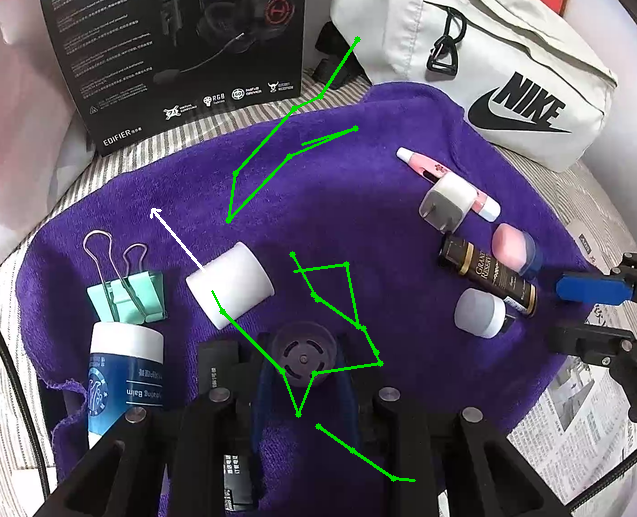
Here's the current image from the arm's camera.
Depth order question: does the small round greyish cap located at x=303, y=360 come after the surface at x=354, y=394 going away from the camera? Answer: Yep.
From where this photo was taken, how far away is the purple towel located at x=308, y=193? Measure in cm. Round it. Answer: 17 centimetres.
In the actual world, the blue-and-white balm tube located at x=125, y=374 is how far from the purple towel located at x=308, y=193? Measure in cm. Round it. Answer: 14 centimetres.
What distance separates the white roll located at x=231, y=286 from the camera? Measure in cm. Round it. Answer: 11 centimetres.
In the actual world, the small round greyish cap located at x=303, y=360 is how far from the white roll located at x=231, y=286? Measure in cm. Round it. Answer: 4 centimetres.
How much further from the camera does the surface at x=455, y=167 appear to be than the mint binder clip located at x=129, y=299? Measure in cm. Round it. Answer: 9 centimetres.
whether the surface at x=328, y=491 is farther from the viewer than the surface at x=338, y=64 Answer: Nope.
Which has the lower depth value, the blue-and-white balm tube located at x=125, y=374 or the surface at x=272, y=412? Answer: The blue-and-white balm tube located at x=125, y=374.
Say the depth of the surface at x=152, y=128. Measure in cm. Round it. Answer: 20 centimetres.
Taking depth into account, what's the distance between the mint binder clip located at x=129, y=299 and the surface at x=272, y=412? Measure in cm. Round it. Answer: 9 centimetres.
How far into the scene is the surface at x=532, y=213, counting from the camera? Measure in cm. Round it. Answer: 16 centimetres.
